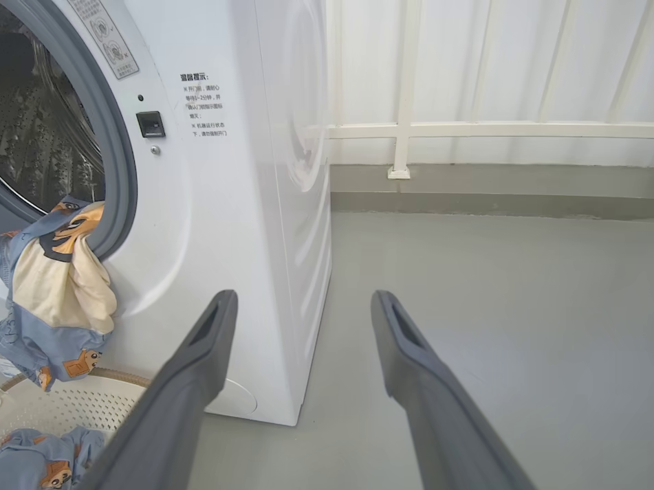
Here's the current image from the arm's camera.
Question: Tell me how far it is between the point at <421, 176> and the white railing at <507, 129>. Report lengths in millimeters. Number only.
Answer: 244

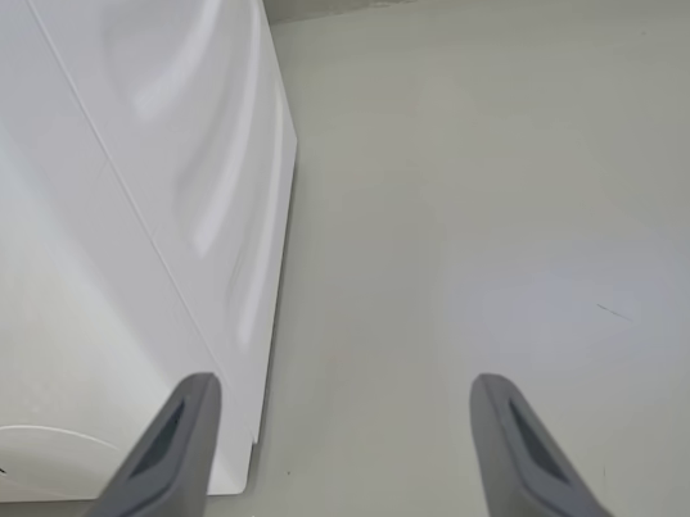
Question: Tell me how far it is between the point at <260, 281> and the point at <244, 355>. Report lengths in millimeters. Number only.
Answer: 74

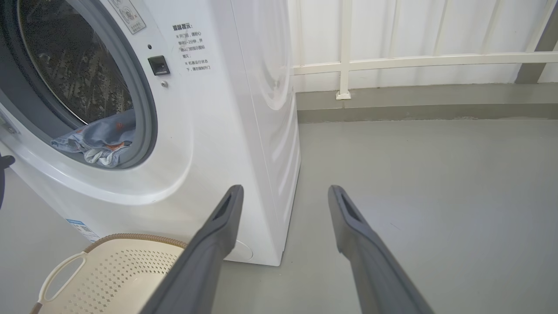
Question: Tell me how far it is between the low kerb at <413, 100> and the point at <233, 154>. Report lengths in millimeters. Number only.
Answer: 880

